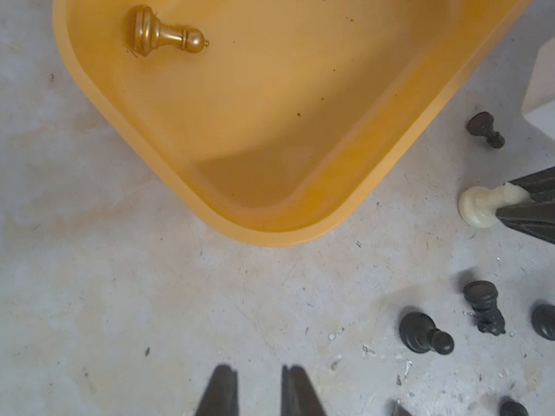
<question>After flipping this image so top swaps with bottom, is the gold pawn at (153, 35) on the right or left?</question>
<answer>left</answer>
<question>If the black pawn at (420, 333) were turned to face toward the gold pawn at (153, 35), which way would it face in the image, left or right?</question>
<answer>left</answer>
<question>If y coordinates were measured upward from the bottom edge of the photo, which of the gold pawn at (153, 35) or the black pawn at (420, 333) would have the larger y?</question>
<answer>the gold pawn</answer>
